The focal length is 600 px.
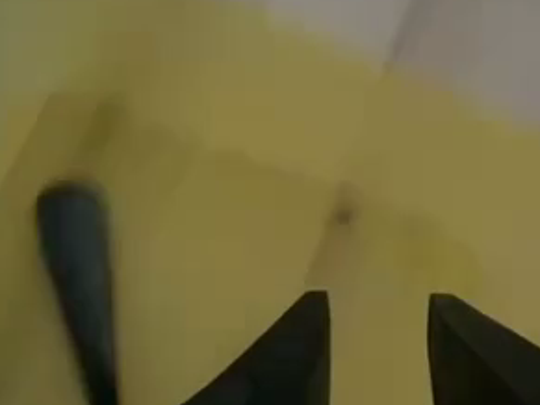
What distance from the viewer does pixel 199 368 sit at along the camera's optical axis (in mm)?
181

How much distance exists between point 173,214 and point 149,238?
10 millimetres

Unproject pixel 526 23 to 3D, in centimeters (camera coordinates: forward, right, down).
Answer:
(24.3, 10.7, -7.5)

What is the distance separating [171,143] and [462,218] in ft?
0.347

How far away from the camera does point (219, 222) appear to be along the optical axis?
19.3cm

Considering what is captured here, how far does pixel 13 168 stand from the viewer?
18.3cm

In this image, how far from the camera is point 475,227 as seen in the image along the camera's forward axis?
0.703 feet

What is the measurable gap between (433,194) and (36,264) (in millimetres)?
132

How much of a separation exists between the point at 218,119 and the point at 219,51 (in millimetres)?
25

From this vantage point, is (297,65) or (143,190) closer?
(143,190)

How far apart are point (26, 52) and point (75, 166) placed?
0.038 m

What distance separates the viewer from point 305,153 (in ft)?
0.675

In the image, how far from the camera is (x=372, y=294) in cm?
19.9

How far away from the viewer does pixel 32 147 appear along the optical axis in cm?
18.6

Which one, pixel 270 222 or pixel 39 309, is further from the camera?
pixel 270 222

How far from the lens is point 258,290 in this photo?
0.625 feet

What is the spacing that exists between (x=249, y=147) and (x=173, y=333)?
2.53 inches

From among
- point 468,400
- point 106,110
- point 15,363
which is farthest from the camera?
point 106,110

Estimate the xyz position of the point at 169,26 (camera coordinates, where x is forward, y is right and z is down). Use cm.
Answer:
(20.5, -3.2, -5.8)

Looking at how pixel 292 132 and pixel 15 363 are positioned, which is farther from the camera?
pixel 292 132

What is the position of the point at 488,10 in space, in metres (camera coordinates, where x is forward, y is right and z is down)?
(0.240, 0.090, -0.079)

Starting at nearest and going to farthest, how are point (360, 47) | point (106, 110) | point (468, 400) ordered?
point (468, 400), point (106, 110), point (360, 47)

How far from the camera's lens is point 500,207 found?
8.63 inches
